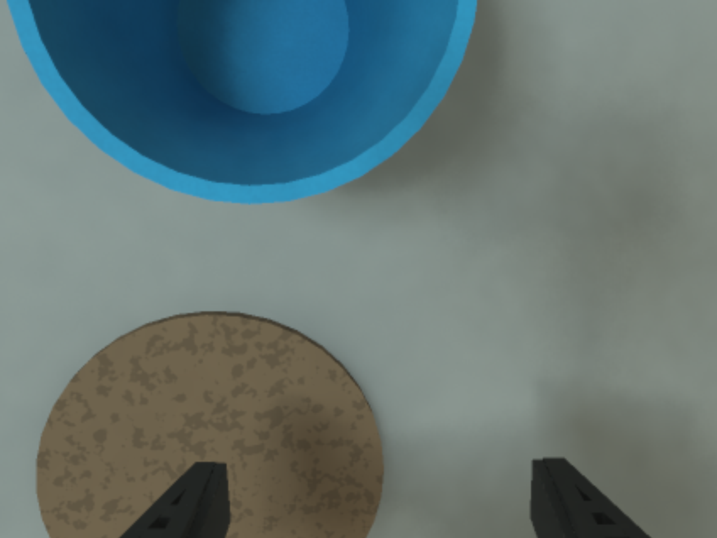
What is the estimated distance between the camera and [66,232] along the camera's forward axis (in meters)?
0.185

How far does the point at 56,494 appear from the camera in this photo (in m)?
0.197

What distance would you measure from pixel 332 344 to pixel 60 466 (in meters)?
0.084

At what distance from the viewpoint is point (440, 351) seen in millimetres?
204

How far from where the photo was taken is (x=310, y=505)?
0.207 m

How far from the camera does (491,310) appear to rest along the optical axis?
0.203 metres

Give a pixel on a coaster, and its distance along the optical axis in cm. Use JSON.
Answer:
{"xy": [222, 413], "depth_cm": 19.7}

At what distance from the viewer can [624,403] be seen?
0.215 metres

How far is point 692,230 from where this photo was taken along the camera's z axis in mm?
204

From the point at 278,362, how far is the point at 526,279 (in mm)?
76

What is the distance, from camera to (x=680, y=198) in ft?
0.660

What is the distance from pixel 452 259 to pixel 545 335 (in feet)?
0.124

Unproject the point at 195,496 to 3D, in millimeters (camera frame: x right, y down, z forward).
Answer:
(-31, 43, 131)

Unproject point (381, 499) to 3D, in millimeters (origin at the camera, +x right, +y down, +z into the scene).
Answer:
(7, 71, 213)
